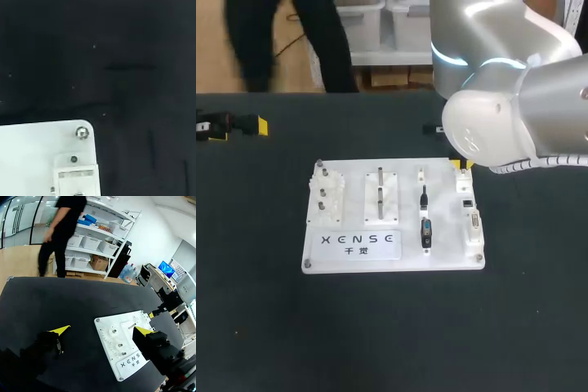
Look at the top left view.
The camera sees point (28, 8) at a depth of 7.3 in.
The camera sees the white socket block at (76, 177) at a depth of 4.7 in.
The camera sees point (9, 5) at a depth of 7.3 in.
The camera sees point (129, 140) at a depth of 6.3 in.
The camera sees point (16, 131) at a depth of 5.6 in.
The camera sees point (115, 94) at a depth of 6.7 in.
